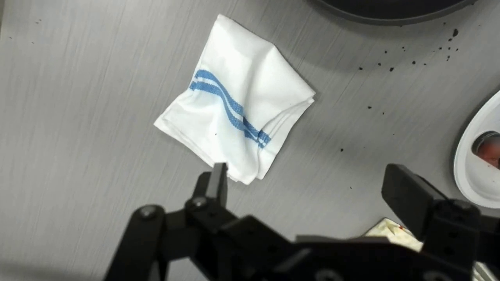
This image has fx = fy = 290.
The cloth measures 14 centimetres across.
distance from the counter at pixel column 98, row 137 to the cloth at pixel column 238, row 102 is roughly 19 centimetres
